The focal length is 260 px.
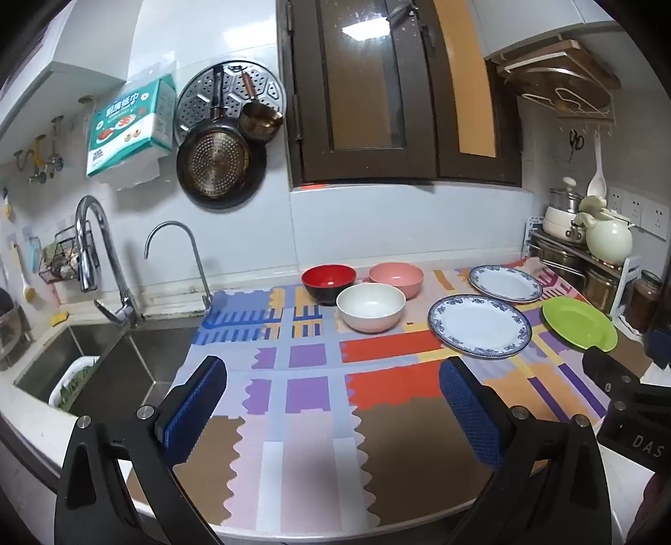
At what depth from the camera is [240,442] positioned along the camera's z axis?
0.877 feet

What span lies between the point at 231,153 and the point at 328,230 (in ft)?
0.970

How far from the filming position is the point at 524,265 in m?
0.655

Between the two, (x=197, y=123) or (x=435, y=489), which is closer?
(x=435, y=489)

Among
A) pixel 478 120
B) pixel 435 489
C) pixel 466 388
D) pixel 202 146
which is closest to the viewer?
pixel 466 388

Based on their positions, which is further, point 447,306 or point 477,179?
point 477,179

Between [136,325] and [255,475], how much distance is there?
57.9 cm

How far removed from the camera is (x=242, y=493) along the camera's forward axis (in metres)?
0.201

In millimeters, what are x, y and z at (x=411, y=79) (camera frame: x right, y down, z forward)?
(187, -484, 443)

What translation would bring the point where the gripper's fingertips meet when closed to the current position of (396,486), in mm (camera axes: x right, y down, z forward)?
(68, 178, 75)

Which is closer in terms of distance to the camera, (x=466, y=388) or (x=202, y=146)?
(x=466, y=388)

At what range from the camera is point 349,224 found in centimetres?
61.9

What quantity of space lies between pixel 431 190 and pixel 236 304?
1.865ft

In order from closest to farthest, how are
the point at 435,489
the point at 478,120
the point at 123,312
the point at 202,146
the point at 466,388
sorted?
the point at 466,388, the point at 435,489, the point at 202,146, the point at 123,312, the point at 478,120

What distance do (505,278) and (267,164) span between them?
690mm

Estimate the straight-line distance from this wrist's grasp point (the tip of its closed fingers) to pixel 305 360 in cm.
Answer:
30.0

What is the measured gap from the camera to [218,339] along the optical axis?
0.478m

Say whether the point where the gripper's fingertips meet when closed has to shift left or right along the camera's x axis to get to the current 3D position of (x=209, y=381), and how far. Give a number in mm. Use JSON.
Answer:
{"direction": "left", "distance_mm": 49}

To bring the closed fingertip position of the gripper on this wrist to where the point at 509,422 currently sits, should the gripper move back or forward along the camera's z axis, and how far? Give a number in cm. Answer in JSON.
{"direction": "back", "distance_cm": 7.2}

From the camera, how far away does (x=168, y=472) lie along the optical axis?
1.60 inches

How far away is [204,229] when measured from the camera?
58.5 cm

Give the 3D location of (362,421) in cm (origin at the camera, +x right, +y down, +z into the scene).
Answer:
(3.8, 17.4, 29.5)

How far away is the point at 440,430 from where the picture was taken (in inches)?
10.33

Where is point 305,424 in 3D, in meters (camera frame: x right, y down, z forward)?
(-0.035, 0.180, 0.297)

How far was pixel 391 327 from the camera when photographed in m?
0.476

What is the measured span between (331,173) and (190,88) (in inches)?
17.28

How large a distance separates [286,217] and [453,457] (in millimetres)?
576
